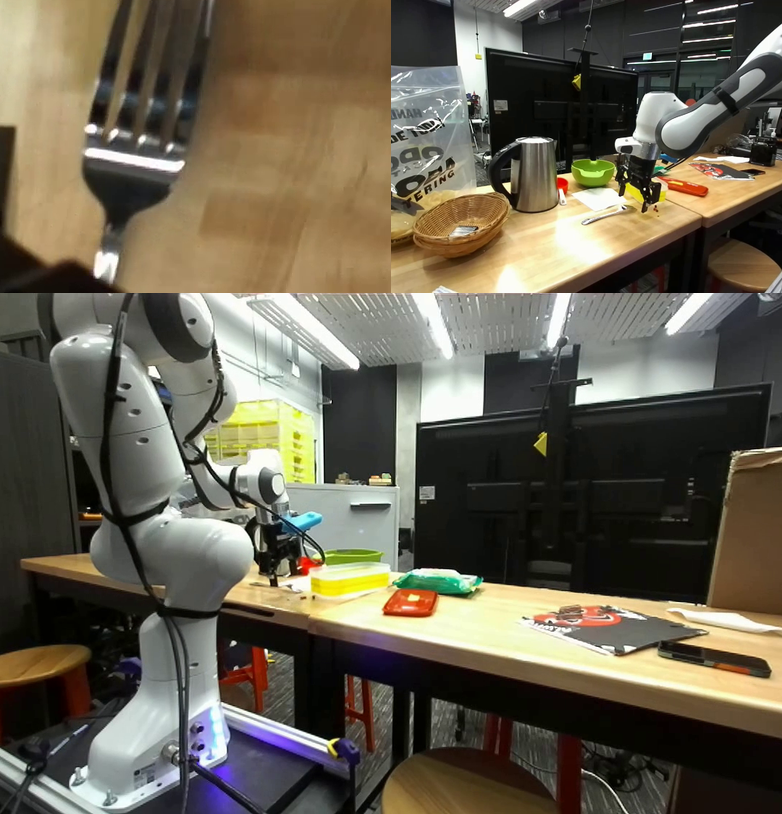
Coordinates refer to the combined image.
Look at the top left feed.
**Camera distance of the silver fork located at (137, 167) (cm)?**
~19.4 cm

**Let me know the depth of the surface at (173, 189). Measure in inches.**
~8.1 in

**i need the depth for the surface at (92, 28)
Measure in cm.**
~19.0 cm

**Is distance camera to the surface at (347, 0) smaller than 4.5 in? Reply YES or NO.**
NO

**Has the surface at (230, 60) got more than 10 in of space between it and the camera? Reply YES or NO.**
NO

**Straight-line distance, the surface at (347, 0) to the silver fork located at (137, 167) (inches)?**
~2.6 in

